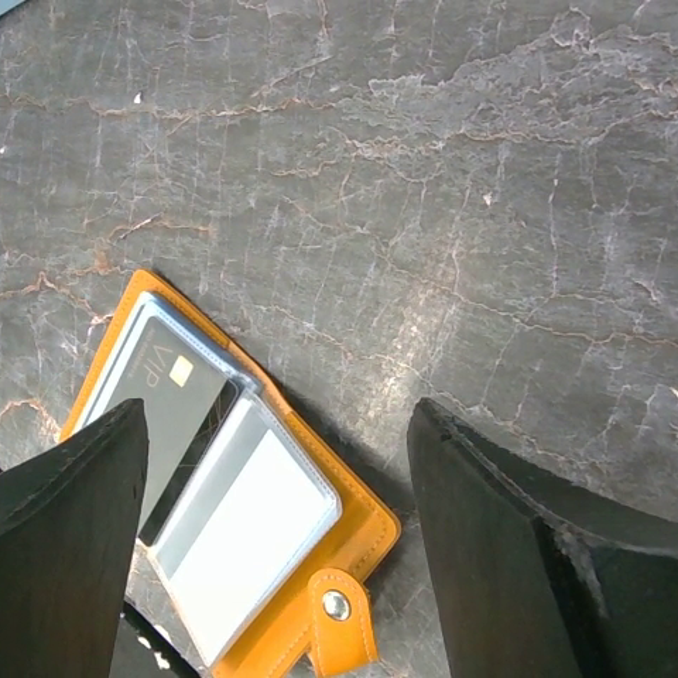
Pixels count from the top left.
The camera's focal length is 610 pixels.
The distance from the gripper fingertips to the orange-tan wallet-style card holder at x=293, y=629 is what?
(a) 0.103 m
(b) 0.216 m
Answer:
(a)
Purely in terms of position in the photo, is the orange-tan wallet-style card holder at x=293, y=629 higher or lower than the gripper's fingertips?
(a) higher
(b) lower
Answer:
(b)
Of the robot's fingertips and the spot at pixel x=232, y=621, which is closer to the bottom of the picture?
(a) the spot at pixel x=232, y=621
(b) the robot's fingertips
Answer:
(a)
